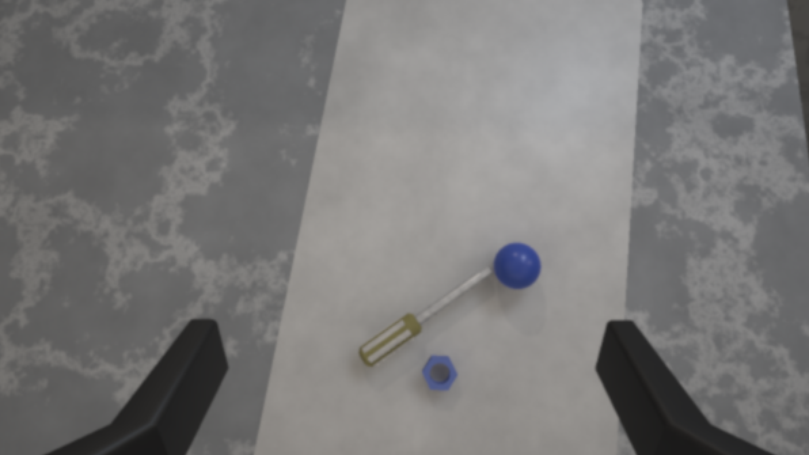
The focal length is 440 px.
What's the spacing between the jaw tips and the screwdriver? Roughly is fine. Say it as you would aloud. twenty-eight centimetres
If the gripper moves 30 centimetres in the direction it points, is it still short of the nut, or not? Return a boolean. false
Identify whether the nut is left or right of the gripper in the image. right
